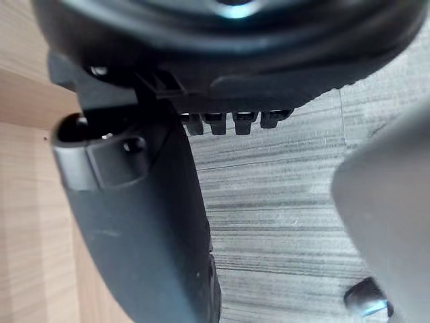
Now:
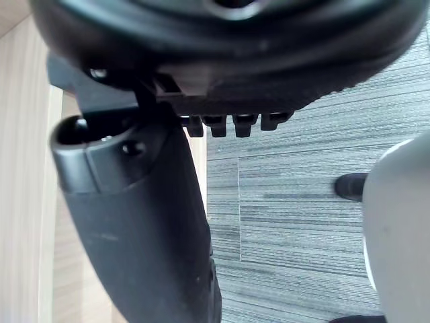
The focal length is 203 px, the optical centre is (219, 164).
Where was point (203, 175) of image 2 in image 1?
hidden
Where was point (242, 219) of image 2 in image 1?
hidden
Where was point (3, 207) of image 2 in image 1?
out of view
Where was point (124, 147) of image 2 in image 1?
on the gripper
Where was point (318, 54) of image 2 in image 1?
on the gripper
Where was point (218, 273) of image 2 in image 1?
hidden
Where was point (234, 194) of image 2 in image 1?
hidden
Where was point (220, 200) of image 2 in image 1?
hidden
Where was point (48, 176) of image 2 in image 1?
out of view
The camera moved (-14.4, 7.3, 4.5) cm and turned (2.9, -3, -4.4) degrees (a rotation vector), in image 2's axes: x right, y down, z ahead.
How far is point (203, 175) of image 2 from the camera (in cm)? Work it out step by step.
Match in image 1: hidden, so can't triangulate
Depth ≈ 69.7 cm
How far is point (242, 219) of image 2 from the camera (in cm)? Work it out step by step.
Match in image 1: hidden, so can't triangulate
Depth ≈ 63.2 cm
